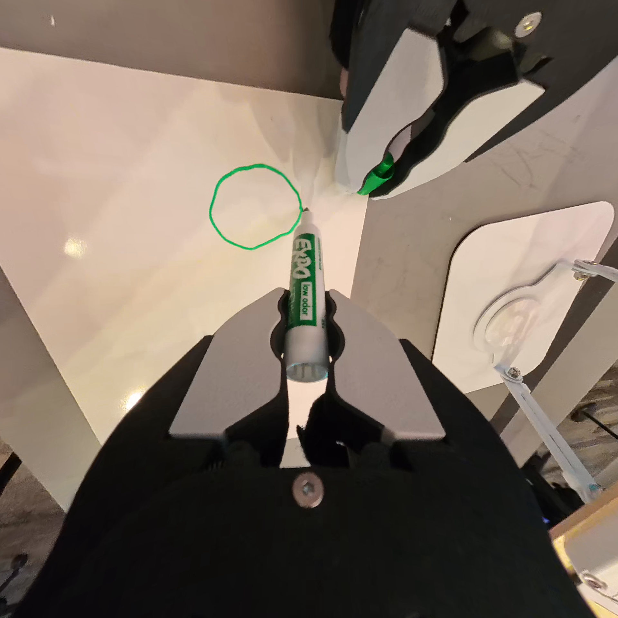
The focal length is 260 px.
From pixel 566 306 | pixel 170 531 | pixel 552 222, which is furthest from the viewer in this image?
pixel 566 306

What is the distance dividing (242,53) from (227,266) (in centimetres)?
11.6

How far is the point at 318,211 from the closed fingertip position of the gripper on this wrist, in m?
0.071

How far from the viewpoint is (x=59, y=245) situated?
156mm

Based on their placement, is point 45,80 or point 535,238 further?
point 535,238

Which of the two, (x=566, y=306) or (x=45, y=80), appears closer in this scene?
(x=45, y=80)

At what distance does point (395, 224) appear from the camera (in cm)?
20.1

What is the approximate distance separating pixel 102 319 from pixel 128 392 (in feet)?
0.244

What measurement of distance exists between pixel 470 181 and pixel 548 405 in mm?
438

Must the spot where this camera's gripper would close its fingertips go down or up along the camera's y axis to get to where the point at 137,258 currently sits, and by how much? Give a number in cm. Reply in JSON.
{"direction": "up", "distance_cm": 2.5}

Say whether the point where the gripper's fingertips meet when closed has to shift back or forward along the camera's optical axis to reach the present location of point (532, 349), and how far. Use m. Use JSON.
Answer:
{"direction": "forward", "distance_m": 0.180}

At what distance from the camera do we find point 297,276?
12.2 centimetres

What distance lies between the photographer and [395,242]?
0.209 meters

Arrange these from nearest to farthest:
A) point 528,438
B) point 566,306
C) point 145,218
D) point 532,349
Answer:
point 145,218, point 566,306, point 532,349, point 528,438

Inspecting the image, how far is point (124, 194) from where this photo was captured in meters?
0.151

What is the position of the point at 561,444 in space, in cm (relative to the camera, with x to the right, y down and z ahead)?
(23.1, 12.4, 23.7)

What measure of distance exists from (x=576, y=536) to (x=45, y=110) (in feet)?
1.385

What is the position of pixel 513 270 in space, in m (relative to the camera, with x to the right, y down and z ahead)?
(0.197, -0.037, 0.250)

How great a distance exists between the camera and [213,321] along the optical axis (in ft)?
0.679

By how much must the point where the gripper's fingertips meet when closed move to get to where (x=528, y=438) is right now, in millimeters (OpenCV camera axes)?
(404, 247, 333)

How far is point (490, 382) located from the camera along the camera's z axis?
1.127ft

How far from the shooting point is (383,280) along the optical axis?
0.226 meters

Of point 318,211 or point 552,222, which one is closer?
point 318,211

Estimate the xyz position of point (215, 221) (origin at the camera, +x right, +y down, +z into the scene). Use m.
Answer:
(-0.061, -0.057, 0.170)

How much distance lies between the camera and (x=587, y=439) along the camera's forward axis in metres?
2.756

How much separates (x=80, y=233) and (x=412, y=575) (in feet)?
0.691
